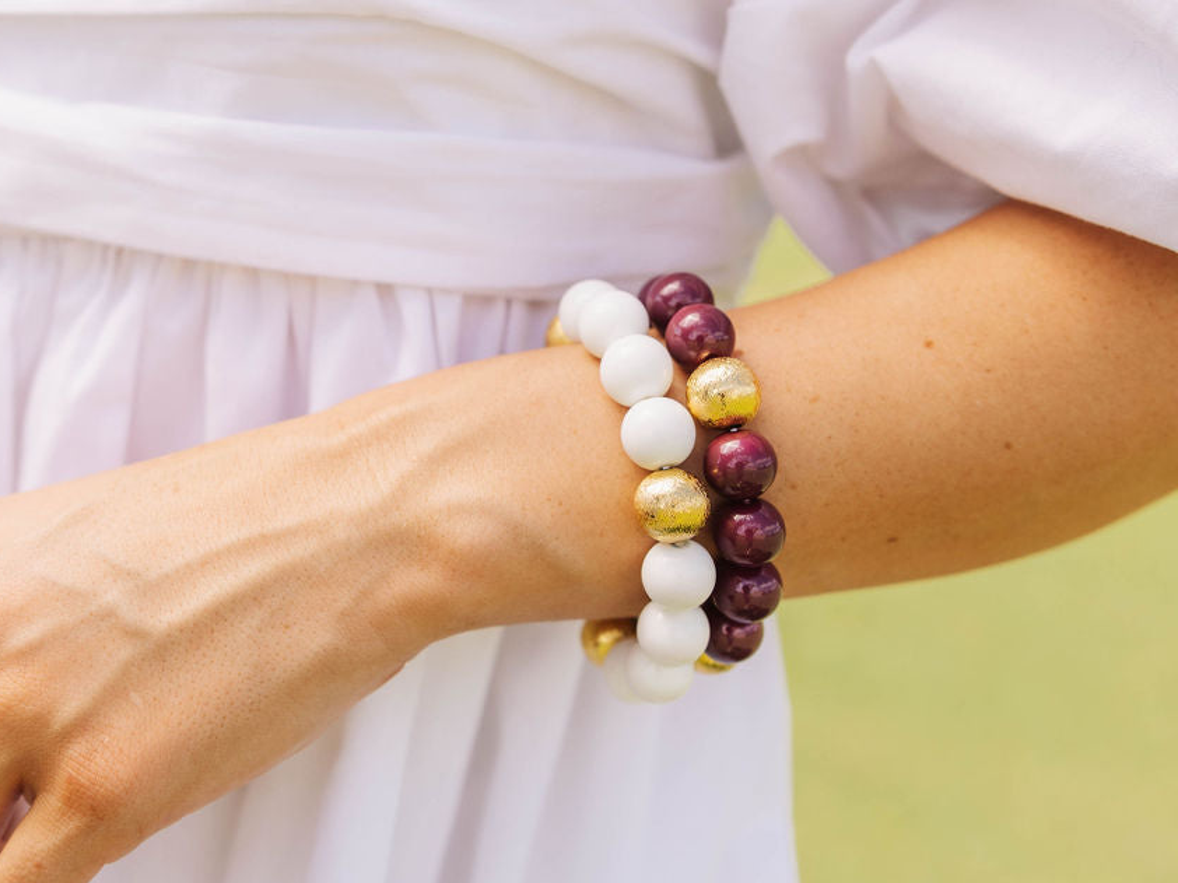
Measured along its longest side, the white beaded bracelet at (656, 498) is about 6.8 centimetres.
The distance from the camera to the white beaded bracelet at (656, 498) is 44.0 centimetres.
